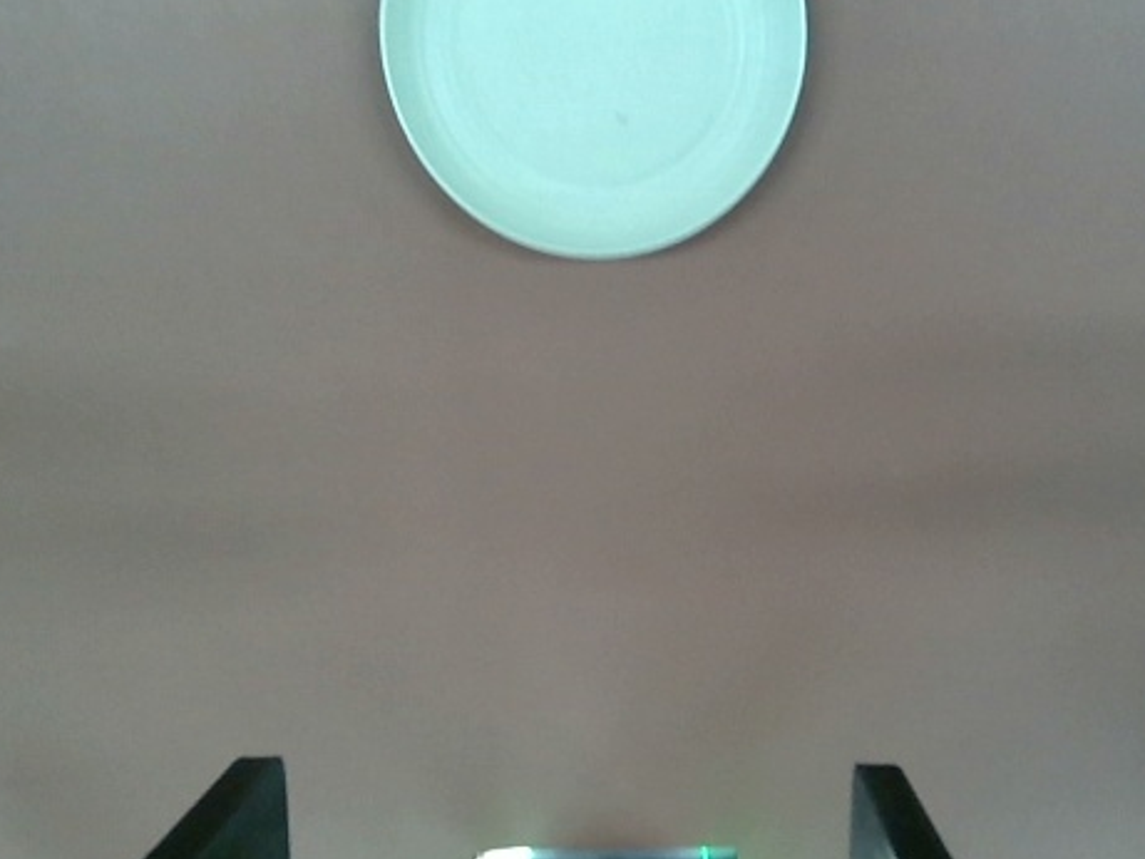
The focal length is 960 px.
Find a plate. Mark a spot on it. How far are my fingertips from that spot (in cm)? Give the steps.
Where the fingertips would meet: at (578, 785), depth: about 16.4 cm
Plate: at (594, 3), depth: about 52.1 cm
Ahead = object depth - fingertip depth = 52.1 - 16.4 = 35.7 cm
Right of the fingertips: about -1.5 cm
Down from the fingertips: about -29.5 cm
Distance = sqrt(ahead^2 + right^2 + down^2) = sqrt(35.7^2 + (-1.5)^2 + (-29.5)^2) = 46.3 cm
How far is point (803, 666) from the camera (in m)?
0.654
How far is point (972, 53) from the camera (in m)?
0.528
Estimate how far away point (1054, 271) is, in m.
0.566
